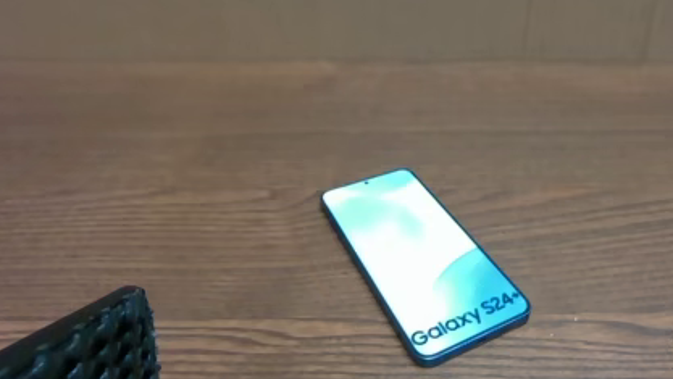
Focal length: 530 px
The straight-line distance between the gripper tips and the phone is 237 millimeters.
